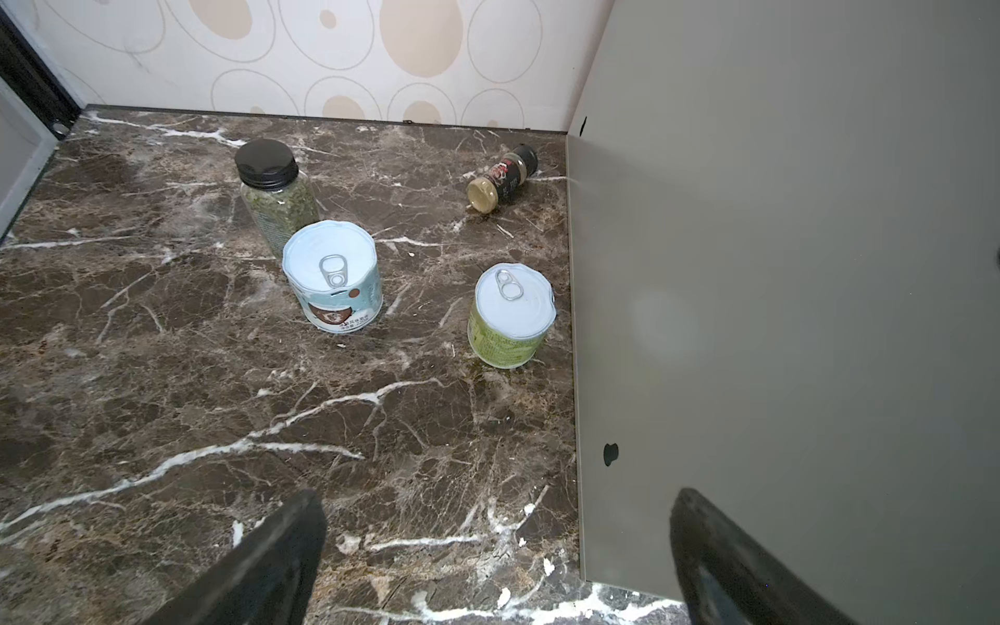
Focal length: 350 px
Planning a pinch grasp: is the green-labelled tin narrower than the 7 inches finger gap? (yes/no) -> yes
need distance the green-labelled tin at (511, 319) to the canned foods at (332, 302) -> 5.9 inches
